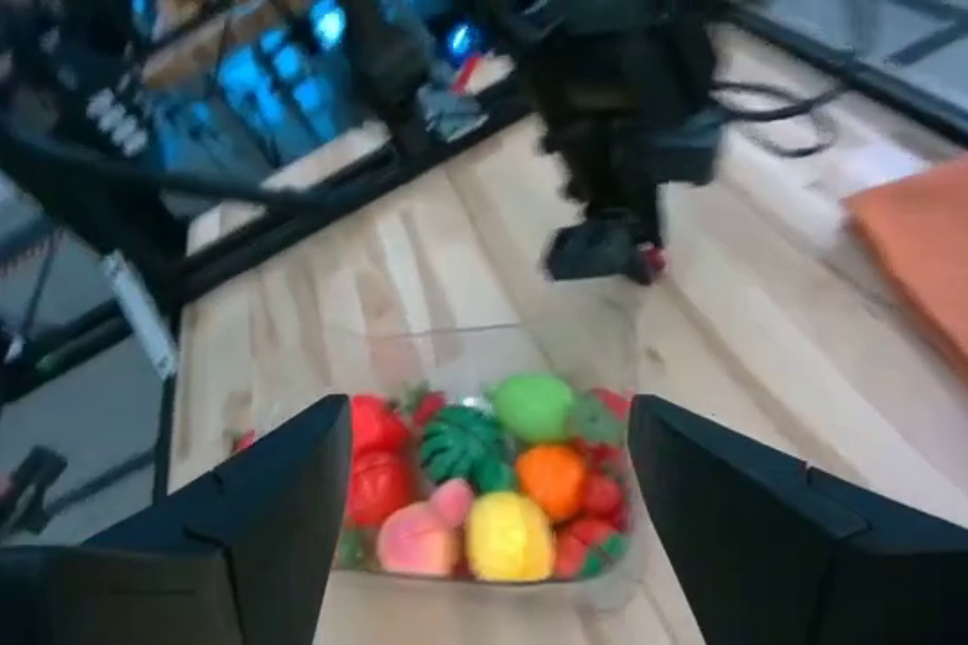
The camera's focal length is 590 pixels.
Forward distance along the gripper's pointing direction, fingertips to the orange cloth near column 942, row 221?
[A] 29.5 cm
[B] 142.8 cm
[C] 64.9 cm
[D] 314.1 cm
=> A
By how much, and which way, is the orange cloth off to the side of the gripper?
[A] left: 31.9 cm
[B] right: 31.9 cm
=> B
